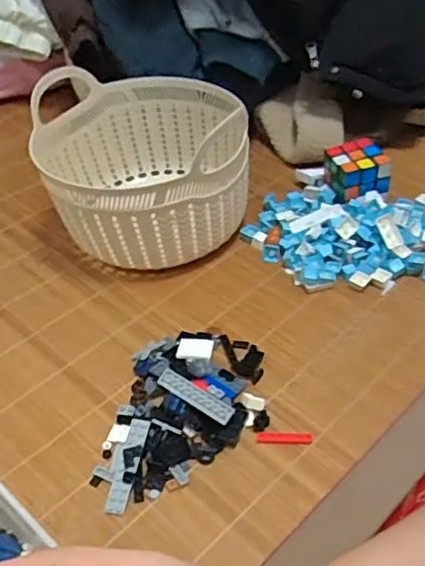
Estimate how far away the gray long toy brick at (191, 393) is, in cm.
53.0
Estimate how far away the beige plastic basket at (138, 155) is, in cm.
67.1
